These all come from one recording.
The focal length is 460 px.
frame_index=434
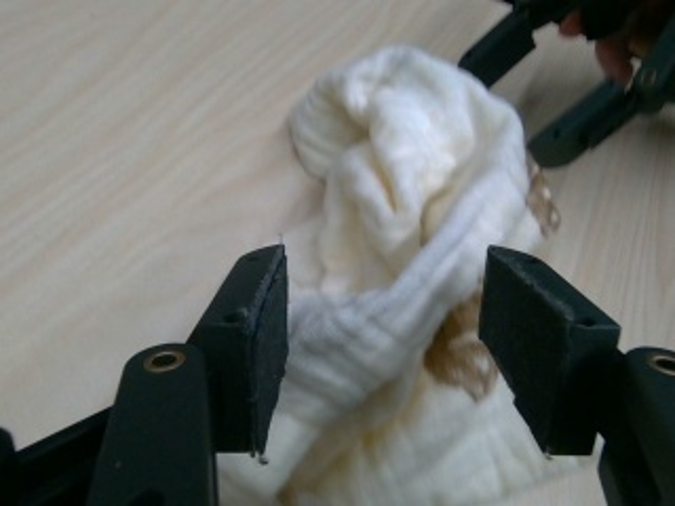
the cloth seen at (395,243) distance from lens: 15.3 centimetres
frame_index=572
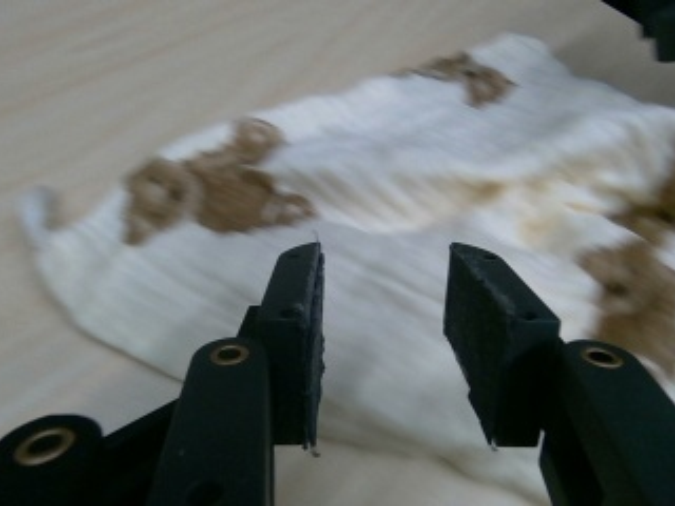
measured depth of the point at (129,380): 14.2 centimetres
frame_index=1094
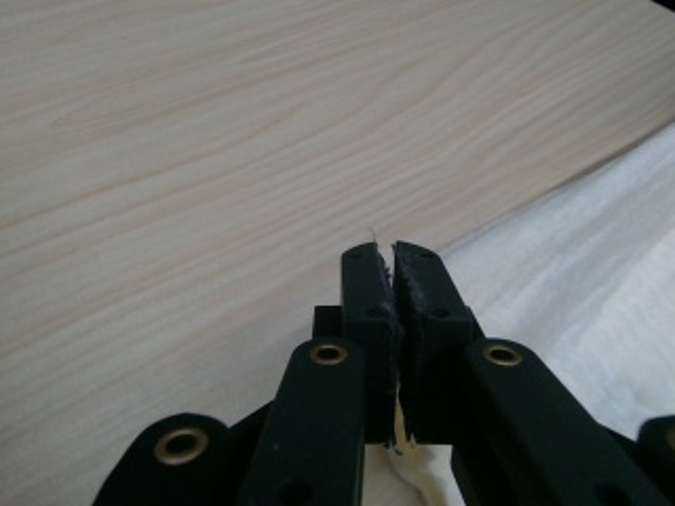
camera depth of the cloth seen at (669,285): 18.7 centimetres
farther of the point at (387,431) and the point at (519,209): the point at (519,209)
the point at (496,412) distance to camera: 6.0 centimetres
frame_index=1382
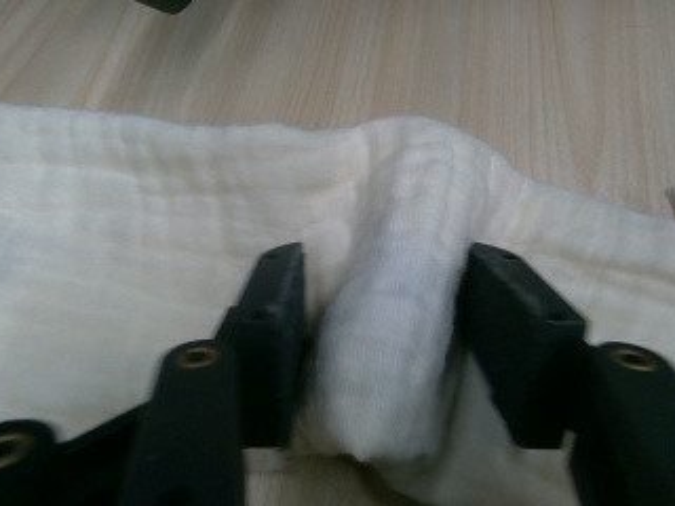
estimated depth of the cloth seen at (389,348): 7.9 centimetres
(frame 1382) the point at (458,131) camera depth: 10.5 centimetres
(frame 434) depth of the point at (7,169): 18.7 centimetres
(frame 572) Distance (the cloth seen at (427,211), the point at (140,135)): 12.4 centimetres
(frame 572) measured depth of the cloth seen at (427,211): 19.0 centimetres
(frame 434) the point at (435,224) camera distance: 14.9 centimetres
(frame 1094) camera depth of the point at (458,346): 7.8 centimetres
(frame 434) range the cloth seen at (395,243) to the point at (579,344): 8.7 centimetres
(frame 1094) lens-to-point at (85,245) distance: 17.6 centimetres
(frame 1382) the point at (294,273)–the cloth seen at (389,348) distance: 2.2 centimetres
